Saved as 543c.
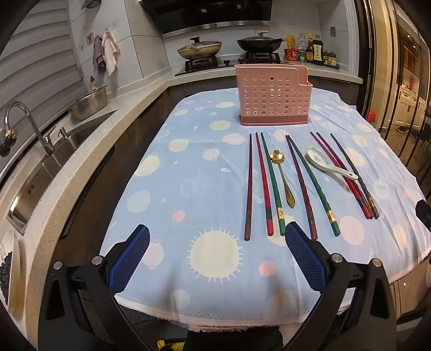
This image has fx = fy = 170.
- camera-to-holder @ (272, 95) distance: 33.3 cm
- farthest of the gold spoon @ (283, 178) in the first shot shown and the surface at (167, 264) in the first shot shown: the gold spoon @ (283, 178) in the first shot shown
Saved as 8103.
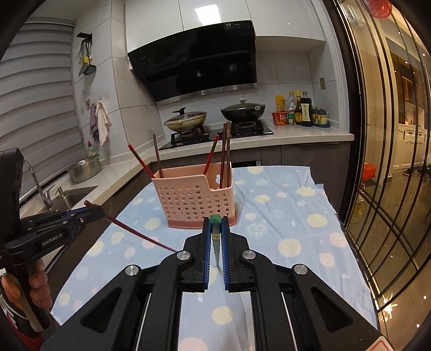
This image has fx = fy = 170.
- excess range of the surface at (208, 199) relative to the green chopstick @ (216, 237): 25.8 cm
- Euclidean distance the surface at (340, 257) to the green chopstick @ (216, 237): 30.2 cm
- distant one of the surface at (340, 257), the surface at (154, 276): the surface at (340, 257)
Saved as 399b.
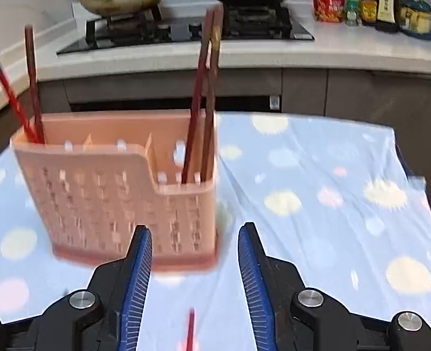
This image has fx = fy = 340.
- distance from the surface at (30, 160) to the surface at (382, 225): 38.6 cm
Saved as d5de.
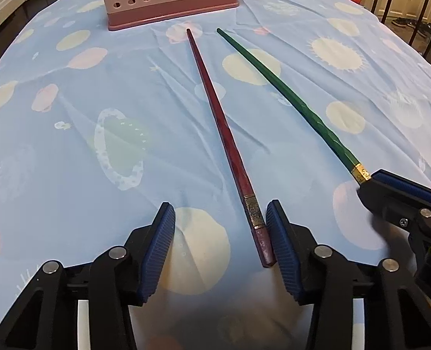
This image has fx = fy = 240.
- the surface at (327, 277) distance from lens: 6.7 cm
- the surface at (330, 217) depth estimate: 12.5 cm
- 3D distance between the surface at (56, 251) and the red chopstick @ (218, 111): 14.4 cm
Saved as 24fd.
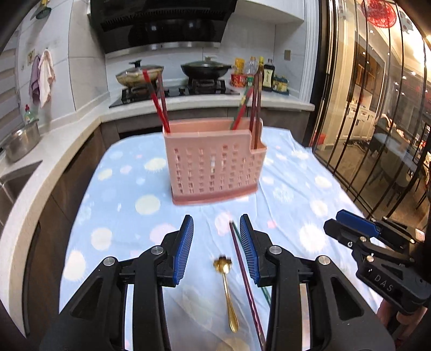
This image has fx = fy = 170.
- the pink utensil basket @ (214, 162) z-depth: 27.5 cm
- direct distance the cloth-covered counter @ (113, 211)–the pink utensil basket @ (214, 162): 22.9 cm
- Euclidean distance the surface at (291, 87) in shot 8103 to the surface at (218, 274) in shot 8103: 151.0 cm
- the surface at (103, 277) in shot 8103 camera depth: 27.9 cm
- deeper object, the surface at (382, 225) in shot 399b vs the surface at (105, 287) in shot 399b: the surface at (382, 225) in shot 399b
